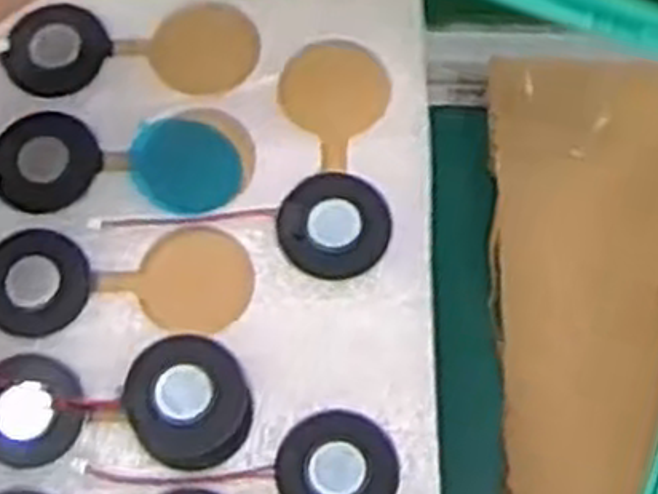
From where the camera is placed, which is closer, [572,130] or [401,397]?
[401,397]

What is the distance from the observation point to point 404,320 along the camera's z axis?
0.35m

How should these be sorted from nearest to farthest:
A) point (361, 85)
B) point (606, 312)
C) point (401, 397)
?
1. point (401, 397)
2. point (361, 85)
3. point (606, 312)

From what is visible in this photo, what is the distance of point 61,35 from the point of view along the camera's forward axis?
39.0 cm

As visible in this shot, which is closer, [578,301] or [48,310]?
[48,310]

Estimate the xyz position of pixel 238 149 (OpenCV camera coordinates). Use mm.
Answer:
(-28, -30, 375)

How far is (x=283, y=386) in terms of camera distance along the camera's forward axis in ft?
1.14

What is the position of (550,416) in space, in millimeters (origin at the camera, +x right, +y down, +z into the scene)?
(83, 63, 450)

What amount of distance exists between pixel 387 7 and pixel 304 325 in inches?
4.36

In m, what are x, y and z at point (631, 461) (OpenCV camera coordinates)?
(0.112, 0.079, 0.443)

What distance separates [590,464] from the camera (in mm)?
442

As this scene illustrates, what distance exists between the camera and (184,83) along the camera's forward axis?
1.258 feet

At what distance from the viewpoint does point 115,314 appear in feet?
1.18

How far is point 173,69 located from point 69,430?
119mm

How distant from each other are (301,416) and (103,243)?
3.17 inches

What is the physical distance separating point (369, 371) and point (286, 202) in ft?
0.19

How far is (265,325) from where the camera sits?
35.4 centimetres

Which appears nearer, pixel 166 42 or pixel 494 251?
pixel 166 42

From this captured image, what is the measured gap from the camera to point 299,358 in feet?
1.15

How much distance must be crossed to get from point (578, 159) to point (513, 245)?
0.04m

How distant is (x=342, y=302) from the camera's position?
0.36 meters

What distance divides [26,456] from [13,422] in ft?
0.04

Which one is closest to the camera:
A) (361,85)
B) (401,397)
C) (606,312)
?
(401,397)
